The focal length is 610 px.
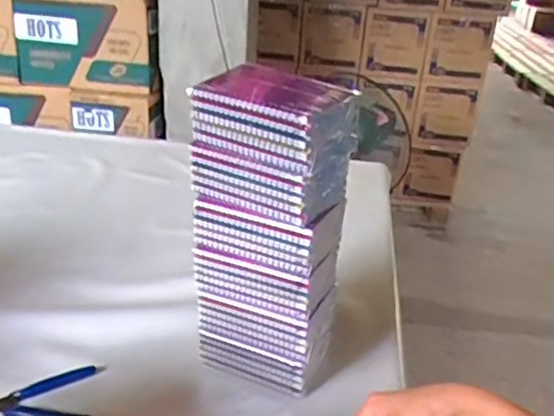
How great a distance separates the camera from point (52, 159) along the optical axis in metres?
1.199

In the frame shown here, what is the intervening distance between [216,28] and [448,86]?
122.7 centimetres

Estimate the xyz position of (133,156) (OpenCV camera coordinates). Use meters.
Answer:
(-0.282, -0.102, 1.196)

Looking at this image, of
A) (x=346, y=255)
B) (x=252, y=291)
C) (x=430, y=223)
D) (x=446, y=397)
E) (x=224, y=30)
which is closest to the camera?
(x=446, y=397)

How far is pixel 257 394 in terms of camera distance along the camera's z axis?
0.664 metres

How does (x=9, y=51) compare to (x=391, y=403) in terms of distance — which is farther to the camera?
(x=9, y=51)

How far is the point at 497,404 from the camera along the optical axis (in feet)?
1.474

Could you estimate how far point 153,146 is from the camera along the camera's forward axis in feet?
4.085

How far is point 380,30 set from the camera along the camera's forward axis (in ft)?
7.954

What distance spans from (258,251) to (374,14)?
6.380 feet

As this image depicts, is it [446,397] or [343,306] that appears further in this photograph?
[343,306]

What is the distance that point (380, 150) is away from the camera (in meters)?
2.325

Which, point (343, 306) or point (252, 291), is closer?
point (252, 291)

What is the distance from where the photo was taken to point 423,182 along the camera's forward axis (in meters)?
2.609

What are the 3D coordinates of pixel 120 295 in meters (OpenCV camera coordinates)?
(-0.209, 0.117, 0.811)

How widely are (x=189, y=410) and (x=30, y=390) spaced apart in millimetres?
172

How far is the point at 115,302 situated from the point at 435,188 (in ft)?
6.774

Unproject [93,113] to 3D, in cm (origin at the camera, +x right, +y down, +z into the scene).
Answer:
(-54.4, -28.1, 179.8)

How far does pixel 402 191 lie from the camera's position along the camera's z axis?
2614 millimetres

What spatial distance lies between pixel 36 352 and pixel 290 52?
77.24 inches

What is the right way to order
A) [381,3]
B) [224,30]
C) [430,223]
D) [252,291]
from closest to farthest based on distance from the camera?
[252,291] < [224,30] < [381,3] < [430,223]

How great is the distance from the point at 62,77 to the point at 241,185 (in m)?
1.434

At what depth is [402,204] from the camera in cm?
266.5
